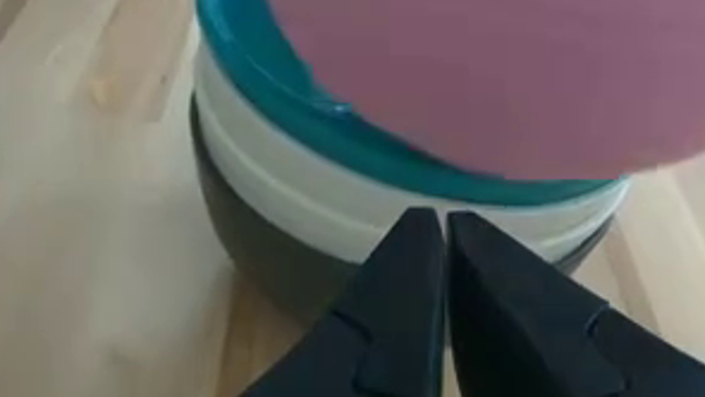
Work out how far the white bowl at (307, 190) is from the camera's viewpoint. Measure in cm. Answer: 19.3
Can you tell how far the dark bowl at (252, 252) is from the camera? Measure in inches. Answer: 8.7
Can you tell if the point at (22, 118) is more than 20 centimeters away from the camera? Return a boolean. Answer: True
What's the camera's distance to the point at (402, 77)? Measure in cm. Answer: 14.9
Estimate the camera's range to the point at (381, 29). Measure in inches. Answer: 5.7
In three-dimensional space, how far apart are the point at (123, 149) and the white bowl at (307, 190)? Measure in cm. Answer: 17.8
